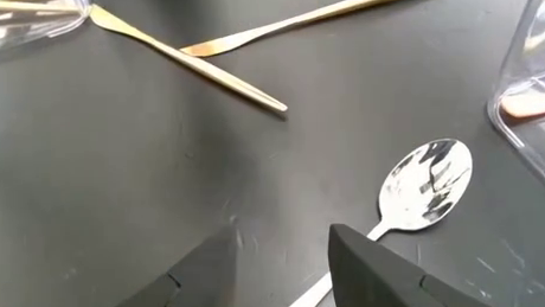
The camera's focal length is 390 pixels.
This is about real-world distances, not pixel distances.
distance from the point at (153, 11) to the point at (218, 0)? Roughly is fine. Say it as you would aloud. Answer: six centimetres
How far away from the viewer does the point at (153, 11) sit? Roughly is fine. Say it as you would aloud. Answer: thirty-four centimetres
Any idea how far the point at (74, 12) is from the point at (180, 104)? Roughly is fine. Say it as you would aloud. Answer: sixteen centimetres
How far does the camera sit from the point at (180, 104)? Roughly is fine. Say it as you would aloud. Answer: twenty-seven centimetres
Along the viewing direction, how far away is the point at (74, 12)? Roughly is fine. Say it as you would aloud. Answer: thirty-four centimetres
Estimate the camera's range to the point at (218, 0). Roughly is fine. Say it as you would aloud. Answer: thirty-five centimetres
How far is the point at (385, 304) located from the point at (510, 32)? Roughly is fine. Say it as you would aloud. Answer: thirty centimetres
